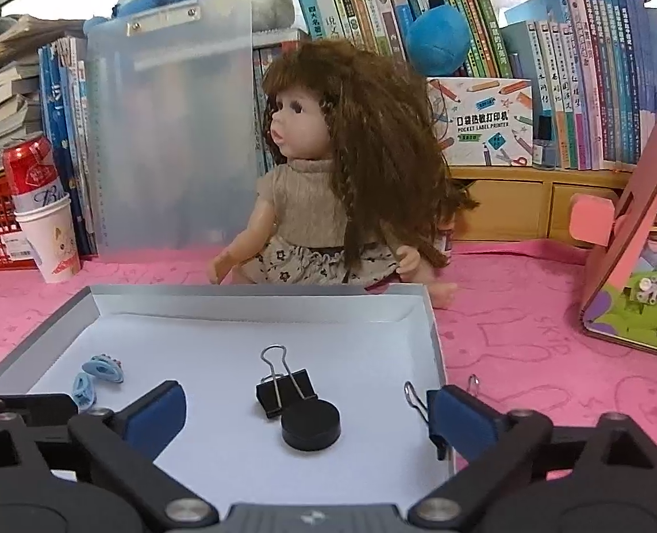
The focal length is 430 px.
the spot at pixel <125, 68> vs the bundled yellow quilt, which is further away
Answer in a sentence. I can't spot any bundled yellow quilt.
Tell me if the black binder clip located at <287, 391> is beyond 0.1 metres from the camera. yes
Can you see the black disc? yes
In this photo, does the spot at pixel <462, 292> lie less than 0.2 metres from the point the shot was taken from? no
